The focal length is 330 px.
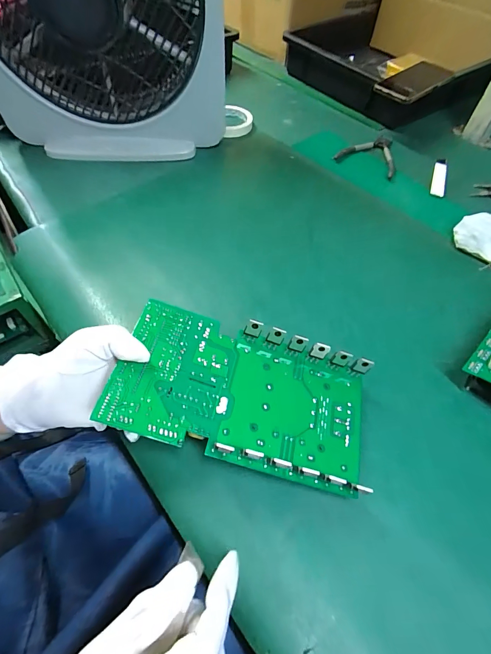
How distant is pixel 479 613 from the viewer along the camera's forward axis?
25.0 centimetres

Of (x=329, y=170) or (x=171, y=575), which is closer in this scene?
(x=171, y=575)

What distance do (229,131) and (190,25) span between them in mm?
184

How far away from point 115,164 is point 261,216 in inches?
11.23

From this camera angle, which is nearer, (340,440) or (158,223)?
(340,440)

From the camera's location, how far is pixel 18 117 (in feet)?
1.823

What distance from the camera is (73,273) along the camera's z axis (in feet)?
1.481

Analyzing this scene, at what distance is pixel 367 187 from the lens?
57.3 cm

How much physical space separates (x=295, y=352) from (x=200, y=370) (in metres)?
0.099

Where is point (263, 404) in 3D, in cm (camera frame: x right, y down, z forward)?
(1.6, 7.1, 30.7)

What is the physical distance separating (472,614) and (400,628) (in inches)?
2.15

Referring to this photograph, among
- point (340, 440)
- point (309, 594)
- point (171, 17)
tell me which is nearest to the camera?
point (309, 594)

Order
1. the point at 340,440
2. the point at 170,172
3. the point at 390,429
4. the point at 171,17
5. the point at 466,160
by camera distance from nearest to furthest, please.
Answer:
the point at 340,440
the point at 390,429
the point at 171,17
the point at 170,172
the point at 466,160

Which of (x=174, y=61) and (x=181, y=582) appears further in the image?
(x=174, y=61)

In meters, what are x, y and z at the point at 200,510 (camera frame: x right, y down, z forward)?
(-0.039, 0.159, 0.289)

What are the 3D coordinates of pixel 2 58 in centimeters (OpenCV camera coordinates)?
(-35.2, -38.9, 48.3)

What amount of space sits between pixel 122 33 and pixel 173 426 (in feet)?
1.818

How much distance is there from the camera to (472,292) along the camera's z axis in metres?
0.449

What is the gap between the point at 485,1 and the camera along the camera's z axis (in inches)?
28.97

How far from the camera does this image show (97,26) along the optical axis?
1.561 ft

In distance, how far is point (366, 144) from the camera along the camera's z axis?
2.111 feet

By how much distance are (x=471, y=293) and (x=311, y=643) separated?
0.427m

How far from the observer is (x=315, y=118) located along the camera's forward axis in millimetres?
698
